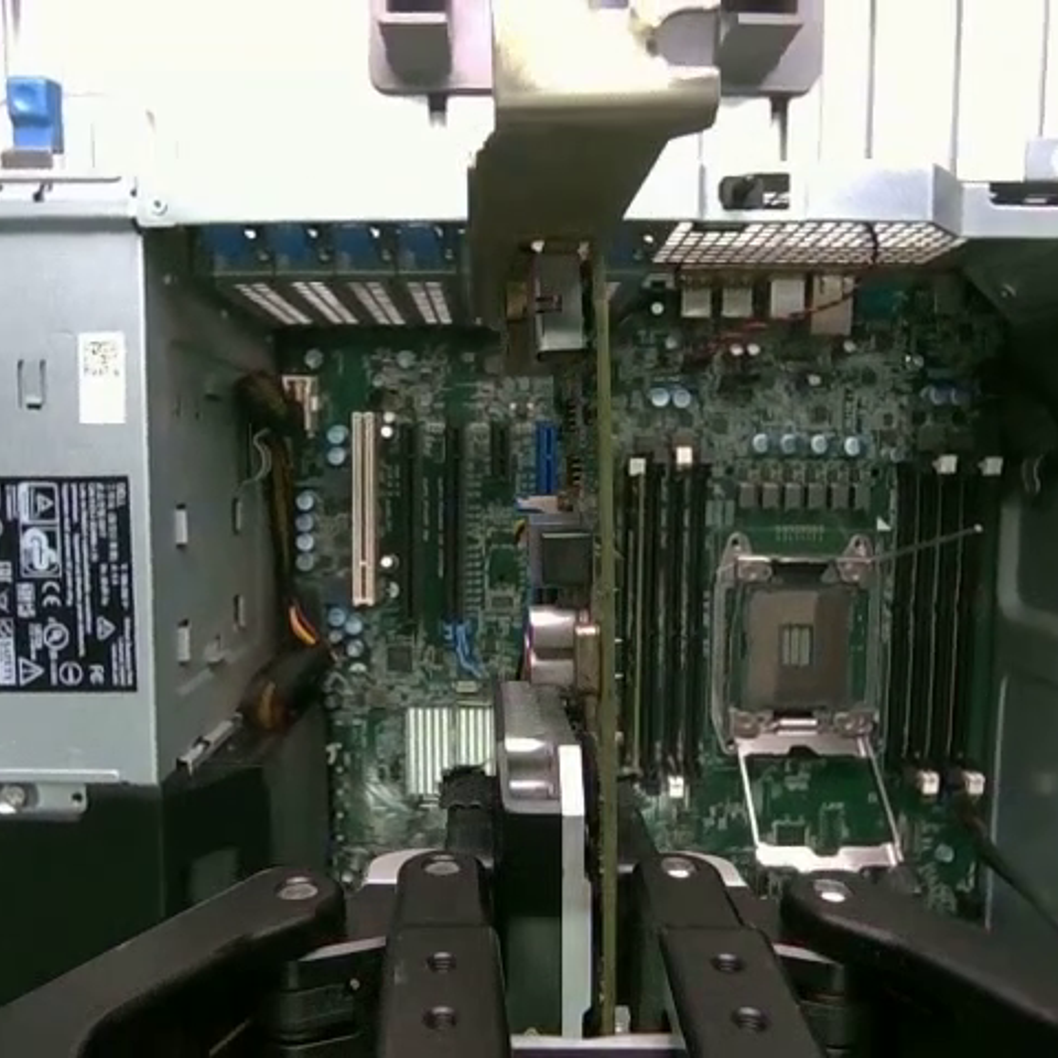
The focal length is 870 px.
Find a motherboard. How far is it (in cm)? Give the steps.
Location: (807, 446)
Opposite edges: (303, 596), (988, 596)
Size in the image = 988 - 303 = 685 px
Real size ≈ 31.5 cm
Distance from the camera = focal length · real size / size in the image = 870 · 31.5 / 685 = 40.0 cm
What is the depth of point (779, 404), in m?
0.39
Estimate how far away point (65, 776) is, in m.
0.26
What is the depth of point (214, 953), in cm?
8.7
